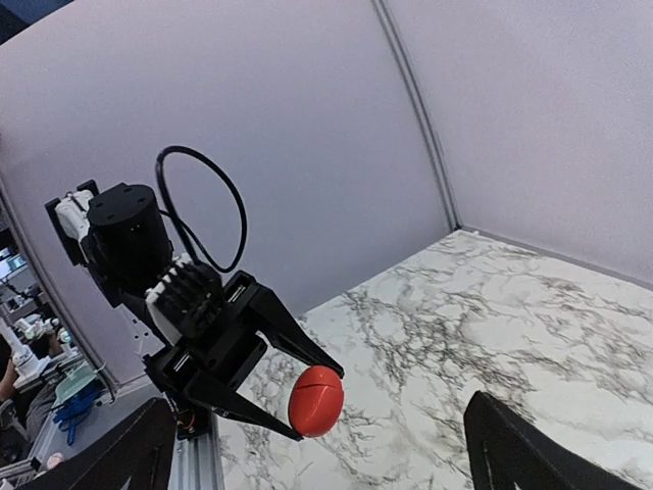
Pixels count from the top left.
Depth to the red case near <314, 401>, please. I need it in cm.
19.9 centimeters.
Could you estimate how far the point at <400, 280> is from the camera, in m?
Somewhere near 0.774 meters.
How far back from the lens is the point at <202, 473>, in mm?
It's 438 millimeters away.
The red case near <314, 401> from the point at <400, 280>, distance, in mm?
Just about 604 millimeters.
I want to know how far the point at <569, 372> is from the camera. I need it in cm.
35.7 centimeters from the camera.
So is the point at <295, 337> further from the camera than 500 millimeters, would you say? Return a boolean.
False
